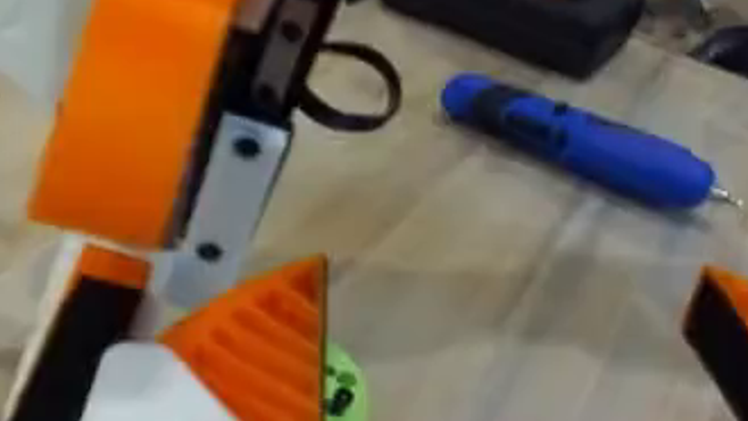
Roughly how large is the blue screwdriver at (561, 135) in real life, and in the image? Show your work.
Physical size ≈ 23.5 cm
Endpoints: (445, 91), (733, 202)
Apparent size = √((733 − 445)² + (202 − 91)²) = 309 px
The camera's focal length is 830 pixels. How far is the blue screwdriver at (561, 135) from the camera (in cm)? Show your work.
Distance = focal length × physical size / apparent size = 830 × 23.5 / 309 = 63.1 cm
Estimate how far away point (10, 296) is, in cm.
40.5
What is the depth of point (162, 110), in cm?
12.4
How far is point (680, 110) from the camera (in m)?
0.763
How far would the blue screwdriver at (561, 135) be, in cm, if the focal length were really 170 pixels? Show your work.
Distance = focal length × physical size / apparent size = 170 × 23.5 / 309 = 12.9 cm
